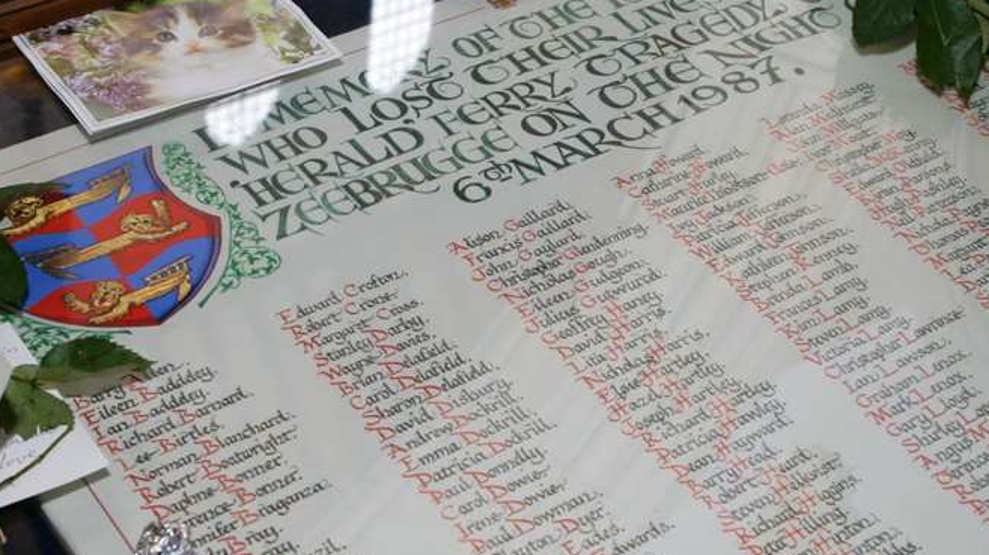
Operator: I need the depth offset of the card with cat picture seen at (175, 48) relative to the point at (444, 448), please. Answer in centimetres. A rough figure will do.
Robot: 16 cm
Operator: Give the depth of the point at (639, 8) relative to the camera. Answer in centimetres. A rough figure will do.
Robot: 123 cm
Operator: Distance of the point at (836, 375) from the lens, in centimetres? A rough figure will do.
Robot: 104 cm
Operator: Check whether the distance from the camera to the point at (312, 66) is below 50 cm.
Robot: nope
